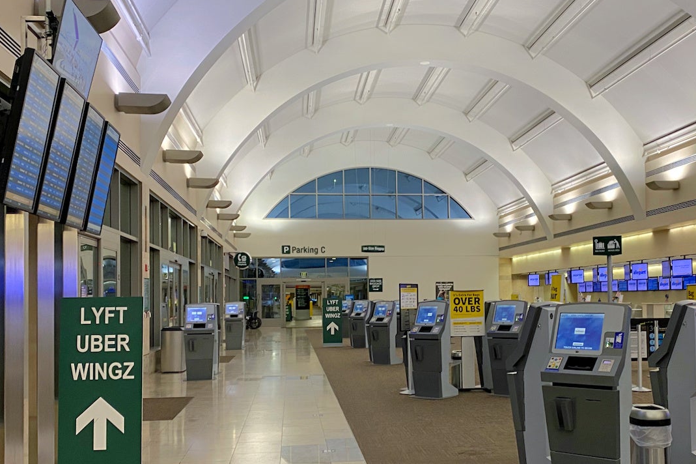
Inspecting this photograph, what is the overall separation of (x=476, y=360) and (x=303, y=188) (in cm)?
2296

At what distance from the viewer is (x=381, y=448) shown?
22.6ft

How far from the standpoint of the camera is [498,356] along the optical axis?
998 cm

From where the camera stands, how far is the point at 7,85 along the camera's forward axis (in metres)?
6.75

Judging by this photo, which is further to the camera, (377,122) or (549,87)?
(377,122)

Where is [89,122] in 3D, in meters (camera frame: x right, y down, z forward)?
(-2.02, -0.86, 6.22)

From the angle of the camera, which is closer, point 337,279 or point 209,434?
point 209,434

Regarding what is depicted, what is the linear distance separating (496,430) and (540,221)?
2065 cm

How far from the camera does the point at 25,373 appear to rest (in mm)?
5306

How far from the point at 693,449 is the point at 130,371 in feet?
13.4

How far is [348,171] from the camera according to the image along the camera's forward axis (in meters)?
33.4

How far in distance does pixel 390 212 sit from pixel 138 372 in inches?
1122

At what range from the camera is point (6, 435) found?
505cm

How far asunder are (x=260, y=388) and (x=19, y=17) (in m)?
6.27

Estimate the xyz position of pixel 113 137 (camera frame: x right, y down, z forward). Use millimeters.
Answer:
(-2052, -828, 6940)

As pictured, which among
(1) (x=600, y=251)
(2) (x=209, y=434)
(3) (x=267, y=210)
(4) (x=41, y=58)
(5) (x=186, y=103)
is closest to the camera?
(4) (x=41, y=58)

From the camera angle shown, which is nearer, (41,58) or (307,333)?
(41,58)

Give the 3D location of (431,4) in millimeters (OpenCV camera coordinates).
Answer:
(1892, -5074, 17254)

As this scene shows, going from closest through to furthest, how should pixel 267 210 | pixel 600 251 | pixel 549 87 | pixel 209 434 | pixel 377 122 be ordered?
pixel 209 434
pixel 600 251
pixel 549 87
pixel 377 122
pixel 267 210

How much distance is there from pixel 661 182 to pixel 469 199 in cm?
1597

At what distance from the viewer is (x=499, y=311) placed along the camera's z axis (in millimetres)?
10231

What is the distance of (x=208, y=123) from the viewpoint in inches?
734

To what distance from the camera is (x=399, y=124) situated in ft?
84.1
